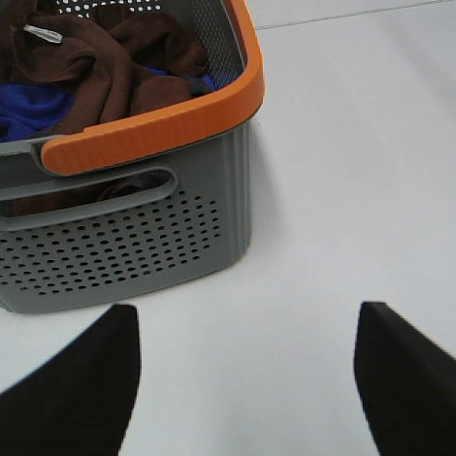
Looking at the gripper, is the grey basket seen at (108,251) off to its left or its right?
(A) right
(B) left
(B)
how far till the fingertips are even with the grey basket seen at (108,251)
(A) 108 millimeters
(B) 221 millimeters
(B)
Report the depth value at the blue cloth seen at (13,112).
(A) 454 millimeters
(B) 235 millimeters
(A)
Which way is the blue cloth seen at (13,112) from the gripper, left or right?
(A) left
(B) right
(A)
